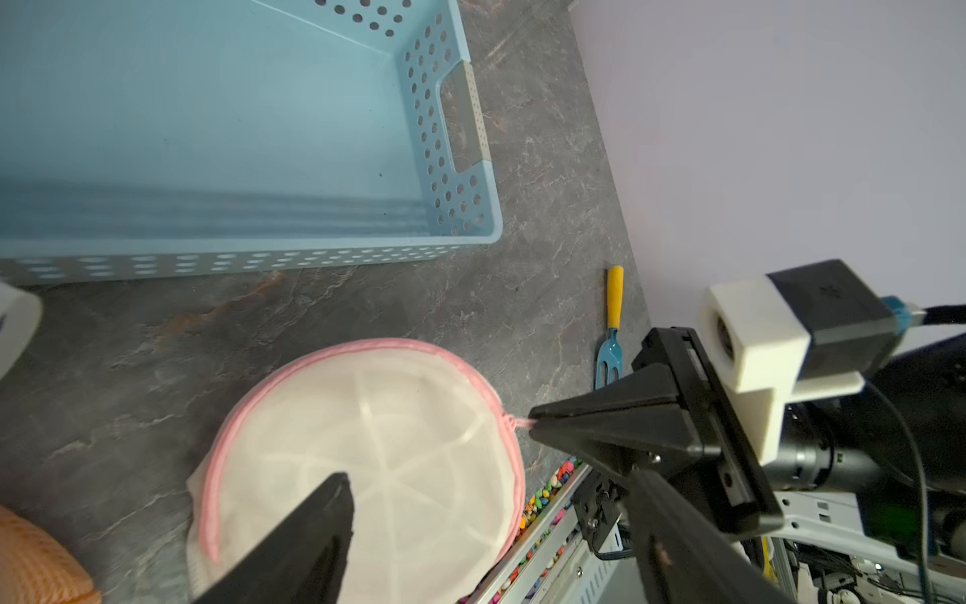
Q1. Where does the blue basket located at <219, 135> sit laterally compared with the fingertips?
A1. left by 0.17 metres

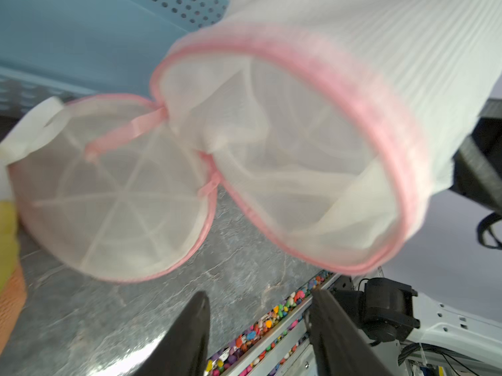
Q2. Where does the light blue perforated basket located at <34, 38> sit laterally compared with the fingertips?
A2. left by 0.23 metres

